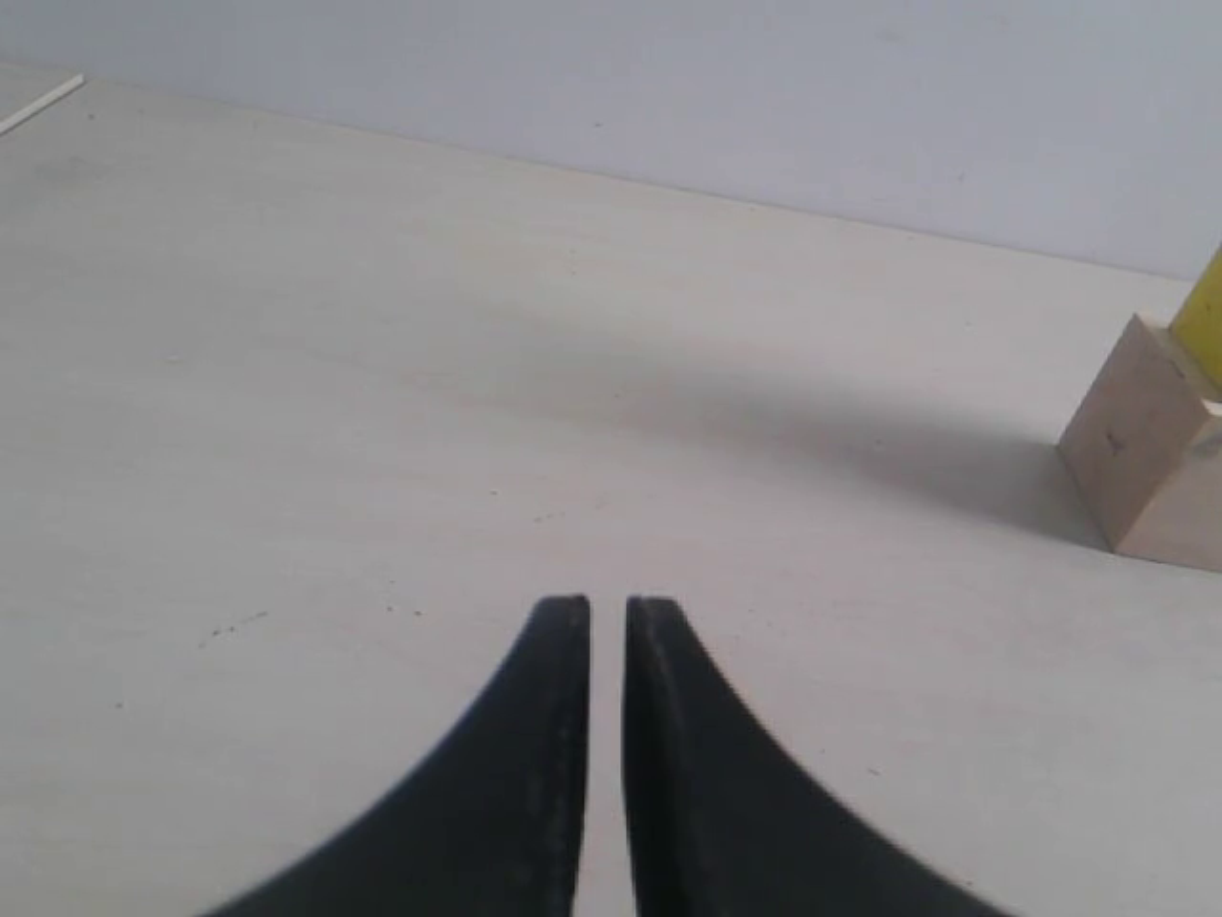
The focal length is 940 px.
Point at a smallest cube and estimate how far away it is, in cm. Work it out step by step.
Pixel: (1142, 438)
Edge pixels: (1140, 318), (1140, 556)
Size in the image = 556 - 318 = 238 px
Physical size ~ 10.6 cm
Depth = focal length * physical size / size in the image = 940 * 10.6 / 238 = 41.9 cm
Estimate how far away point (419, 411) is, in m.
0.416
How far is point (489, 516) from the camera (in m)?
0.371
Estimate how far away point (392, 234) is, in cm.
54.1
